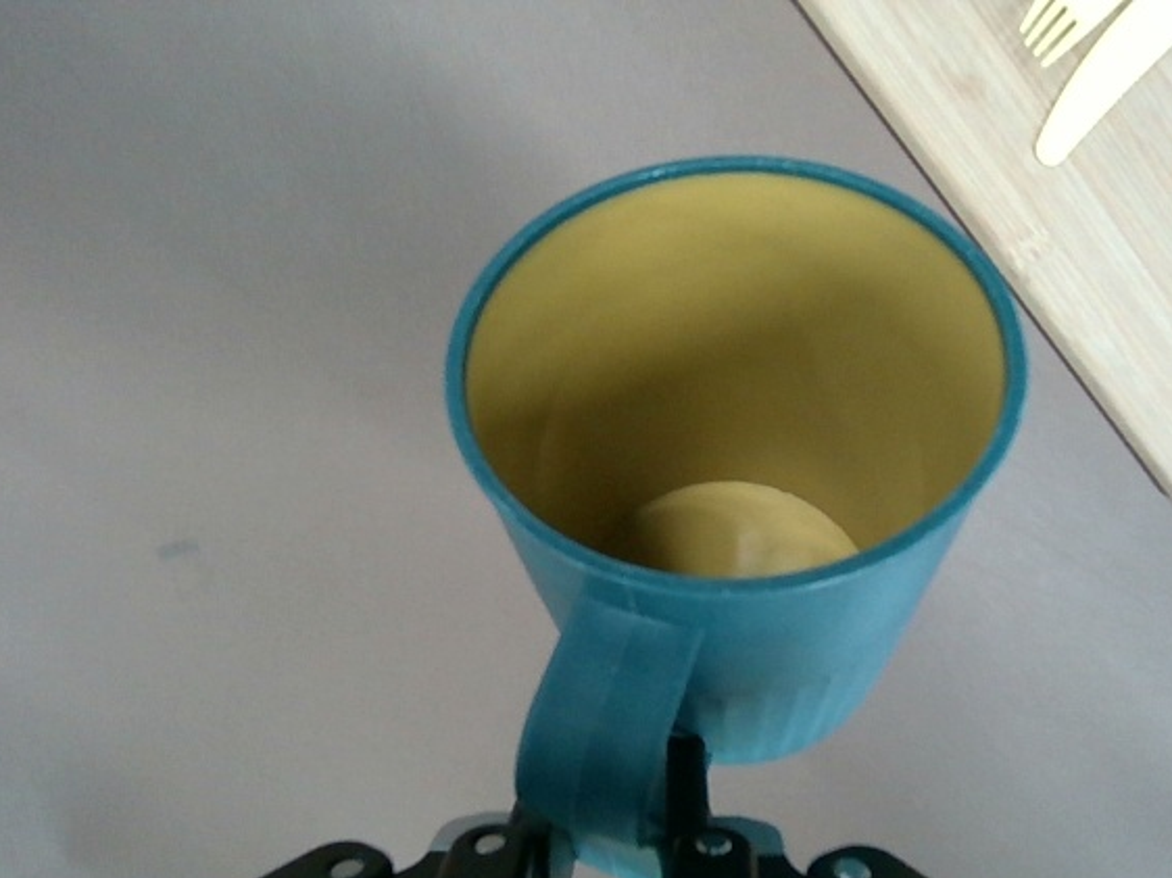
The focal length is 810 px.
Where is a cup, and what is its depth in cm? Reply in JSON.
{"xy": [737, 374], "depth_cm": 17.3}
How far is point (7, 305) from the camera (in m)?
0.34
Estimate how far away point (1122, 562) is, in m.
0.39
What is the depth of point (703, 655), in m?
0.12
